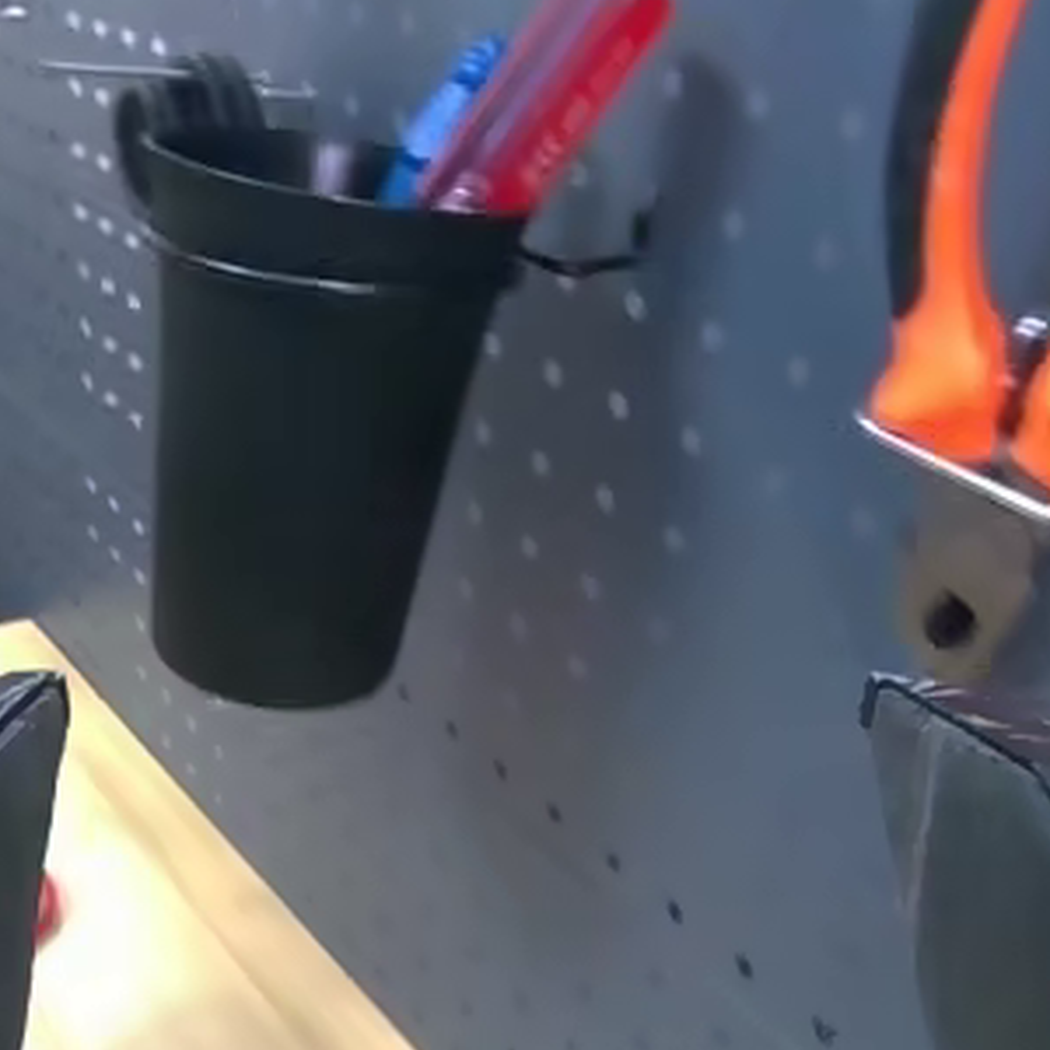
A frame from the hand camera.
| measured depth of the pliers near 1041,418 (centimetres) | 22 |
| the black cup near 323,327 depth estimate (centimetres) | 27 |
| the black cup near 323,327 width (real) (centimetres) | 7 |
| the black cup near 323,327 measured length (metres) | 0.14 |
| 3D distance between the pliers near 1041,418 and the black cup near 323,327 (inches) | 5 |
